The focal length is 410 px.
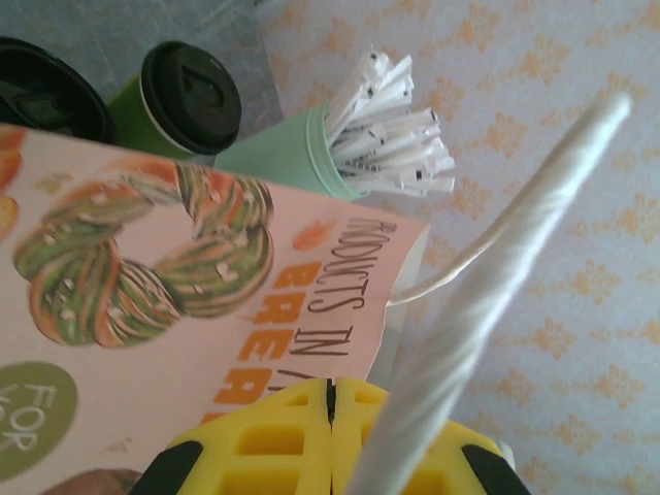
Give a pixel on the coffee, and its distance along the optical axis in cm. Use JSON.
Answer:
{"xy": [186, 98], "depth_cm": 29.1}

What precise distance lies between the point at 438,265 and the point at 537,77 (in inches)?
10.93

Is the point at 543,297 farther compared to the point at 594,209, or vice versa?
the point at 543,297

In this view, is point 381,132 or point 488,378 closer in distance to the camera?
point 381,132

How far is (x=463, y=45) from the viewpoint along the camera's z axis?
1.738 feet

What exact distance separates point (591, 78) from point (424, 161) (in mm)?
258

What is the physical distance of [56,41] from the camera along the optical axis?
1.132ft

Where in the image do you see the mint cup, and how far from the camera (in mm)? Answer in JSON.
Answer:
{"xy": [278, 157], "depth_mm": 417}

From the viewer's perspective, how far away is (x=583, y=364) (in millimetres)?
540

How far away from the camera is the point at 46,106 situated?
0.959 ft

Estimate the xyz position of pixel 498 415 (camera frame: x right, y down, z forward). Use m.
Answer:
(0.264, 0.253, 0.612)

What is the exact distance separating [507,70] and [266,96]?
0.326 metres

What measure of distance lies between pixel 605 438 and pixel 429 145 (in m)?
0.478

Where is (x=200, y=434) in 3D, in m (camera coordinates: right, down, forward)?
(-0.020, 0.031, 0.066)

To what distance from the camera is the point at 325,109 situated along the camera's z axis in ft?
1.291

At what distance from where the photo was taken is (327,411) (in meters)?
0.074

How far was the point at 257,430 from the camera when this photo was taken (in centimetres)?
7.1

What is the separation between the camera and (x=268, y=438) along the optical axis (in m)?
0.072

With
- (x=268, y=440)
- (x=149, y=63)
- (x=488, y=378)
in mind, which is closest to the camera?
(x=268, y=440)
